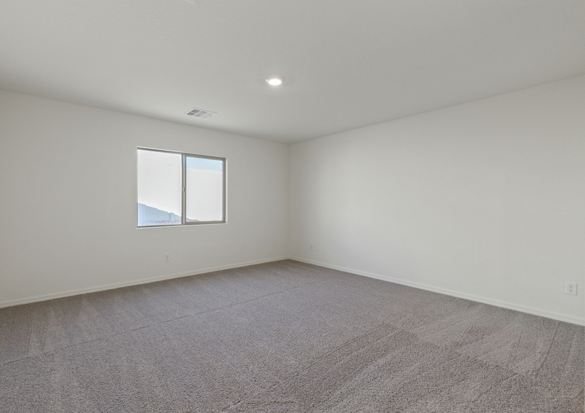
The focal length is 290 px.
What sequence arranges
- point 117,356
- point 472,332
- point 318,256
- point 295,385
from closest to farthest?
point 295,385, point 117,356, point 472,332, point 318,256

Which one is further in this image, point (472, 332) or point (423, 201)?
point (423, 201)

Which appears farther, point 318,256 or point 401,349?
point 318,256

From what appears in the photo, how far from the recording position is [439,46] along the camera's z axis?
2.45 metres

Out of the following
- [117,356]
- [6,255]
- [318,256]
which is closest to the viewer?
[117,356]

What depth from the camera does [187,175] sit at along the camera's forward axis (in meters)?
5.03

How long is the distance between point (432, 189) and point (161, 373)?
3.81 meters

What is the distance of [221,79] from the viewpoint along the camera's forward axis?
307 cm

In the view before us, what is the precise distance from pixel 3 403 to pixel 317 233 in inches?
182

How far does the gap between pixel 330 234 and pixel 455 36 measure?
3.76m

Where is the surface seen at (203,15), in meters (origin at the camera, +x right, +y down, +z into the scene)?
(-0.62, -1.34, 2.05)

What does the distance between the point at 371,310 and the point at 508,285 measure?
164 centimetres

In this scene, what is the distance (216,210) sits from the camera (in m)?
5.37

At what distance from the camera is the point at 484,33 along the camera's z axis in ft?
7.45

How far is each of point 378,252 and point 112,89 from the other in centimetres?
427

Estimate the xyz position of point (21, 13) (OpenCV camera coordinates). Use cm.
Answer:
(-187, -133, 201)

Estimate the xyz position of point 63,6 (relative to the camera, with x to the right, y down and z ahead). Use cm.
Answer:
(-152, -134, 195)

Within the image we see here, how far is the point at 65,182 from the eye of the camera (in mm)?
3760

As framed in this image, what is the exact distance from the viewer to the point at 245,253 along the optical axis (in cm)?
564

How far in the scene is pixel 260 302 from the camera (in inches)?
142

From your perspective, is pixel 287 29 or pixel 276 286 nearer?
pixel 287 29

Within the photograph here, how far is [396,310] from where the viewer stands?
3.34 meters

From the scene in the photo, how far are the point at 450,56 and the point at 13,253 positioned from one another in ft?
16.8
